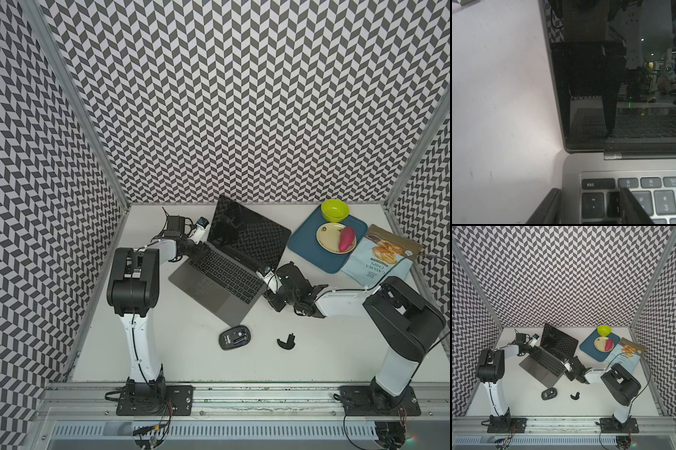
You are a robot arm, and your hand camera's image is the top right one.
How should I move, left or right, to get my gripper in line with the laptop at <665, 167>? right
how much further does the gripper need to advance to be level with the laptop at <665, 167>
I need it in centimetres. 1.7
